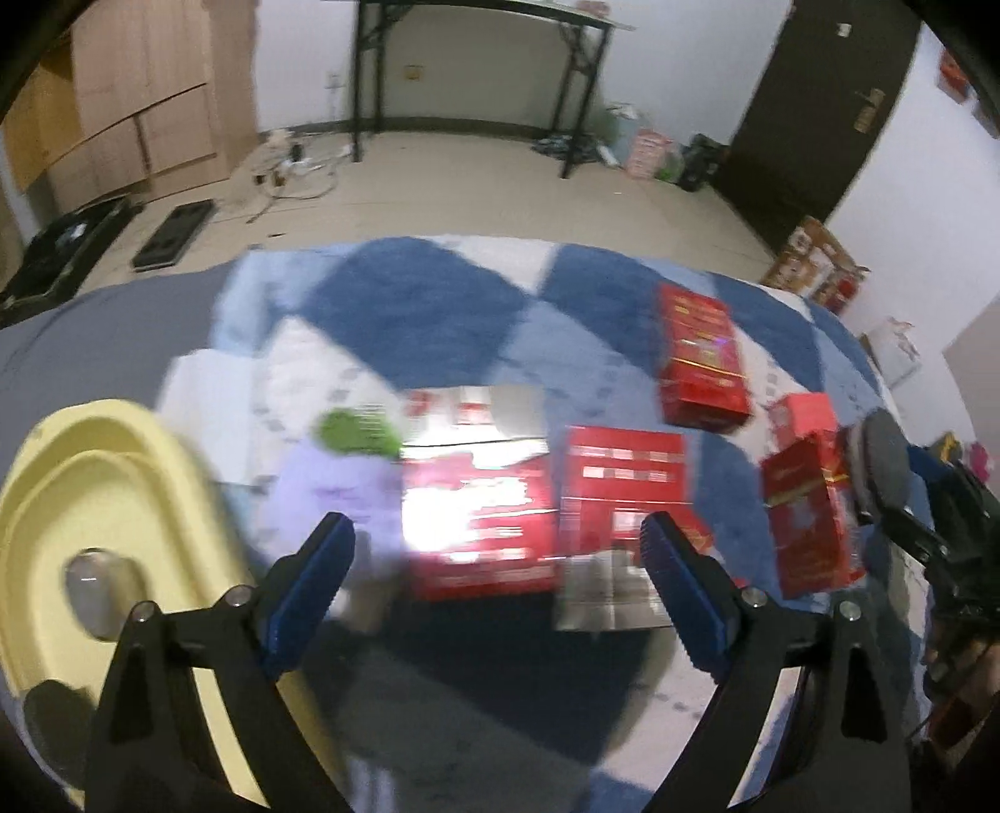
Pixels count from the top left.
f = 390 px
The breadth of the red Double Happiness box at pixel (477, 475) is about 2.1 in.
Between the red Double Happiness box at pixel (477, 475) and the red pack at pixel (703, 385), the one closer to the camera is the red Double Happiness box.
